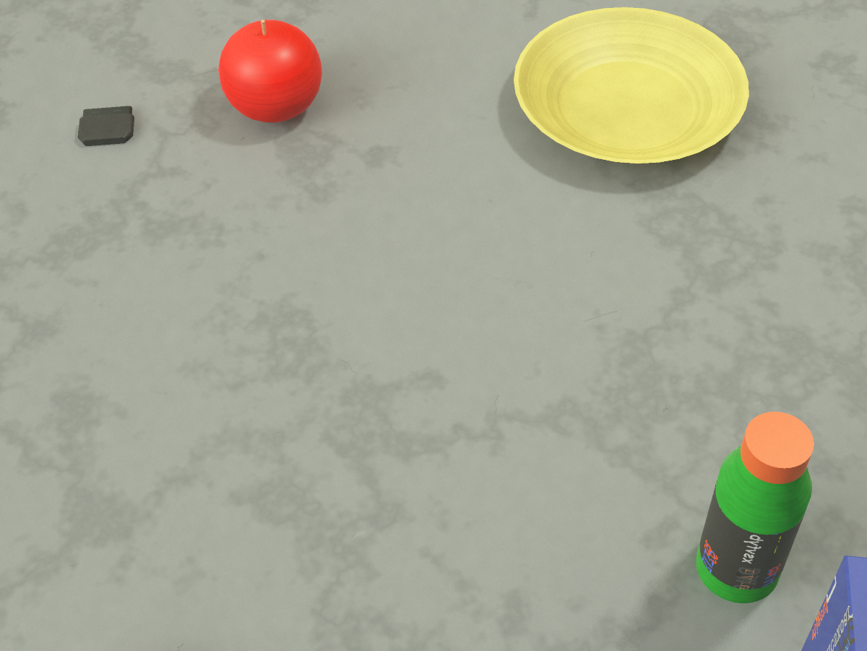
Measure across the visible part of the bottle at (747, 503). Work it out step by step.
Actual size ~ 4.1 cm
Edges: (714, 491), (801, 523)
Apparent size = sqrt((801 - 714)**2 + (523 - 491)**2) = 93 px
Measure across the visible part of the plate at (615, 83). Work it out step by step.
Actual size ~ 15.3 cm
Edges: (514, 76), (748, 93)
Apparent size = sqrt((748 - 514)**2 + (93 - 76)**2) = 235 px
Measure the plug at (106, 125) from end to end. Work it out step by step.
Actual size ~ 3.6 cm
Edges: (79, 128), (133, 124)
Apparent size = sqrt((133 - 79)**2 + (128 - 124)**2) = 54 px
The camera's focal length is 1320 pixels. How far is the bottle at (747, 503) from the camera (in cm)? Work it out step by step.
Depth = focal length * actual size / apparent size = 1320 * 4.1 / 93 = 58.2 cm
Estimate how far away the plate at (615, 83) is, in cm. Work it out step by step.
Depth = focal length * actual size / apparent size = 1320 * 15.3 / 235 = 85.9 cm
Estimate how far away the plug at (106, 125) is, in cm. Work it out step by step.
Depth = focal length * actual size / apparent size = 1320 * 3.6 / 54 = 88.0 cm
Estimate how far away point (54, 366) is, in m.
0.77
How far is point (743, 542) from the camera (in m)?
0.62
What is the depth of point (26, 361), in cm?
76.8
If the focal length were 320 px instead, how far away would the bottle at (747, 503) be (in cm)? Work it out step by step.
Depth = focal length * actual size / apparent size = 320 * 4.1 / 93 = 14.1 cm
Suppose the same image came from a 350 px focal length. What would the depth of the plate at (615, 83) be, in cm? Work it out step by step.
Depth = focal length * actual size / apparent size = 350 * 15.3 / 235 = 22.8 cm
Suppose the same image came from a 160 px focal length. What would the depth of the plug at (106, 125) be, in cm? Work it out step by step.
Depth = focal length * actual size / apparent size = 160 * 3.6 / 54 = 10.7 cm
